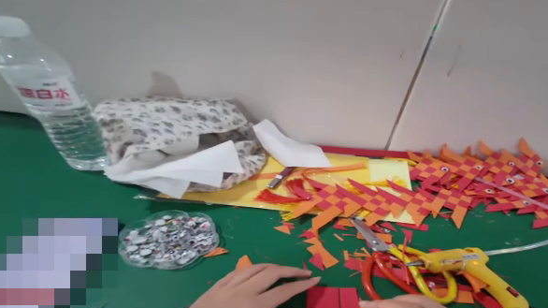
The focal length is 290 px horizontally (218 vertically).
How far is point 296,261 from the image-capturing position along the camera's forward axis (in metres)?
0.33

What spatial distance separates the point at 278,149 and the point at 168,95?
206 millimetres

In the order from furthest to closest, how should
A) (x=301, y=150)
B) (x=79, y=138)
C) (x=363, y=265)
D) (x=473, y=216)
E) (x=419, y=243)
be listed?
(x=301, y=150), (x=79, y=138), (x=473, y=216), (x=419, y=243), (x=363, y=265)

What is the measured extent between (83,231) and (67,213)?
6.4cm

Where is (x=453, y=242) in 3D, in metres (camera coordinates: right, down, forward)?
(0.248, 0.159, 0.344)

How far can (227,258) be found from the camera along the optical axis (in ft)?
1.12

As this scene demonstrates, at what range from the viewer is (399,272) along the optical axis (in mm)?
291

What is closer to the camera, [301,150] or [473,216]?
[473,216]

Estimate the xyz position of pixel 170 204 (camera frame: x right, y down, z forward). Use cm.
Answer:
(-13.8, 9.4, 44.0)

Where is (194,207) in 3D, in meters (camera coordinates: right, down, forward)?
(-0.107, 0.098, 0.432)

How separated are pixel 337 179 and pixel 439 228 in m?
0.19

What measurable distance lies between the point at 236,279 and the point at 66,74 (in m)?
0.37

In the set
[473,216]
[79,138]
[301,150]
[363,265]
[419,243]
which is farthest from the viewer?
[301,150]

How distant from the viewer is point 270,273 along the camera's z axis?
0.27 meters

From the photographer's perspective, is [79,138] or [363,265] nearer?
[363,265]

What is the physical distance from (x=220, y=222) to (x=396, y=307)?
270 millimetres

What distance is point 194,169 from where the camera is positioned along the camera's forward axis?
1.428 ft

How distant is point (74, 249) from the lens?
36.2 centimetres

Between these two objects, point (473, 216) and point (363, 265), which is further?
point (473, 216)

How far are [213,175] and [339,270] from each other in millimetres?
240

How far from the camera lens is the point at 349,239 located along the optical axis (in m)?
0.36

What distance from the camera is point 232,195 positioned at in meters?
0.46

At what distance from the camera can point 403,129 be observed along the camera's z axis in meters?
0.54
